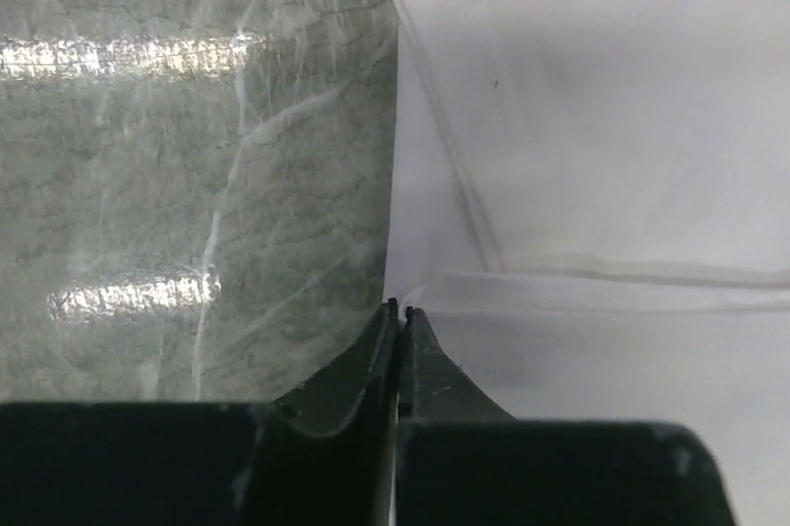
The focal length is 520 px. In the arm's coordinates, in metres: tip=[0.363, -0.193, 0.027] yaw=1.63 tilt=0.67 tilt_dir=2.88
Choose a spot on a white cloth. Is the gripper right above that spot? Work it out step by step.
White cloth: pixel (622, 120)
Going straight down, the gripper lands at: (396, 305)
Offset right in the picture ≈ 0.066 m
Offset up in the picture ≈ 0.055 m
Picture right, in the arm's axes = (cos(yaw), sin(yaw)) = (cos(1.63), sin(1.63)) = (-0.059, 0.998)
Picture up, in the arm's axes = (-sin(yaw), cos(yaw)) = (-0.998, -0.059)
Move = offset right · picture right + offset up · picture up = 0.066 · (-0.059, 0.998) + 0.055 · (-0.998, -0.059) = (-0.059, 0.063) m
New position = tip + move = (0.363, -0.193) + (-0.059, 0.063) = (0.304, -0.130) m
Length of the move = √((-0.059)² + 0.063²) = 0.086 m
Lined up (within 0.02 m)? 0.086 ≥ 0.02, so no
